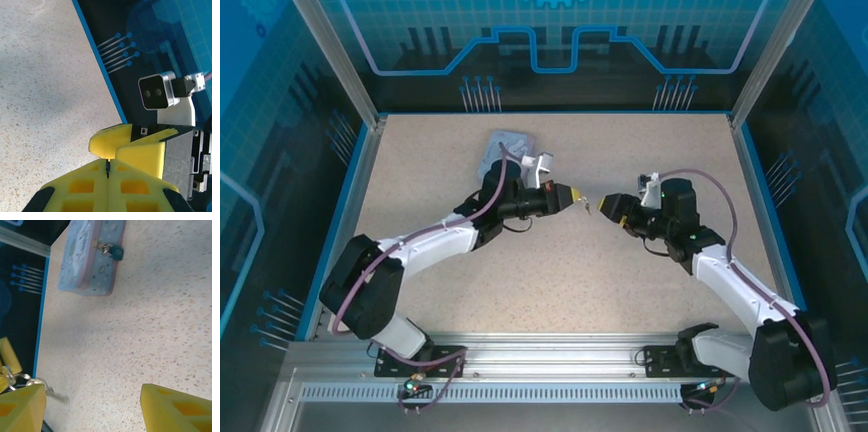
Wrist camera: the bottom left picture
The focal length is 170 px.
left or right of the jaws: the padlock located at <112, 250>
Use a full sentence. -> To bring the tool in line with the padlock located at <112, 250>, nudge it right.
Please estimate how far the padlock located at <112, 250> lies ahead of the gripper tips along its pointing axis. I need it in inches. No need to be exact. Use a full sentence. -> For the fingertips to be even with the padlock located at <112, 250>, the arm must advance 12 in.
